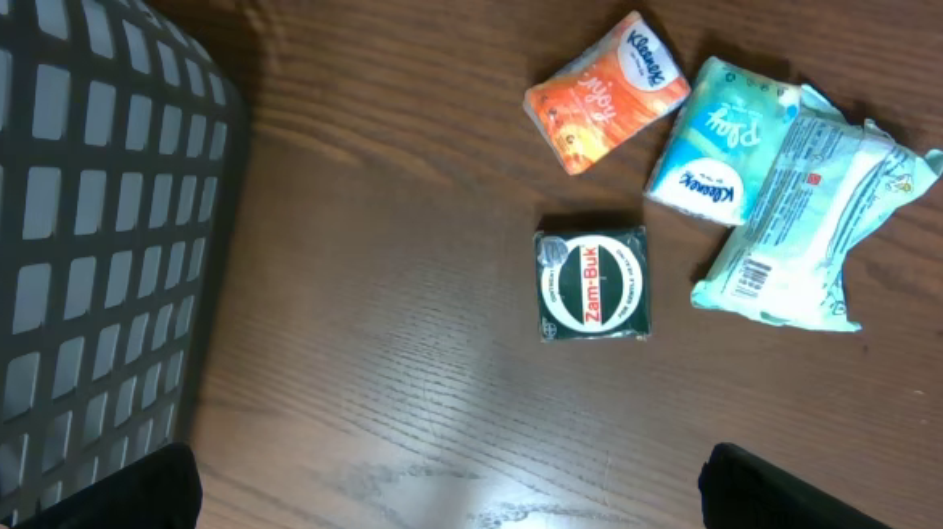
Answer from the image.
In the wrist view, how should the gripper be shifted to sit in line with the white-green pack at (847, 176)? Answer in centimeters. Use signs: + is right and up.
(19.6, 1.1)
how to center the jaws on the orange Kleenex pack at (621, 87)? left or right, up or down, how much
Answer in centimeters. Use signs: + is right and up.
(9.1, 4.8)
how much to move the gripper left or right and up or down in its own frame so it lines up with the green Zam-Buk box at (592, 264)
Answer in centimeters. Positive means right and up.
(8.3, -4.4)
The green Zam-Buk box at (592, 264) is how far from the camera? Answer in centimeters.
29.3
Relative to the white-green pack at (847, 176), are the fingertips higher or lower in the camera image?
lower
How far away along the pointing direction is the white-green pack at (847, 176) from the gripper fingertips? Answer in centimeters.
18.1
